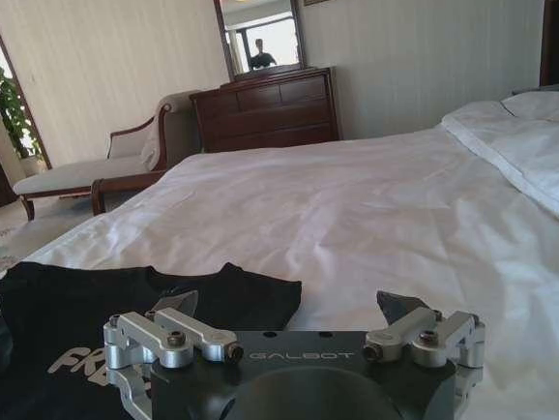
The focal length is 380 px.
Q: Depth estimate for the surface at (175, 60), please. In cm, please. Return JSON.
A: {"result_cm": 355.2}
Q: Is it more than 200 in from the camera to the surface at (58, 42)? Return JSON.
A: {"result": false}
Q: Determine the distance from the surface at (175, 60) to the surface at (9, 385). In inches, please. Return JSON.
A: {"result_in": 140.1}
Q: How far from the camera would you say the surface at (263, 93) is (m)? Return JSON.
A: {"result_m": 3.002}
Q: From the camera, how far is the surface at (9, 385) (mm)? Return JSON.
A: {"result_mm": 457}
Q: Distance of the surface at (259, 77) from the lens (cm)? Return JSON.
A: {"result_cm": 328.3}
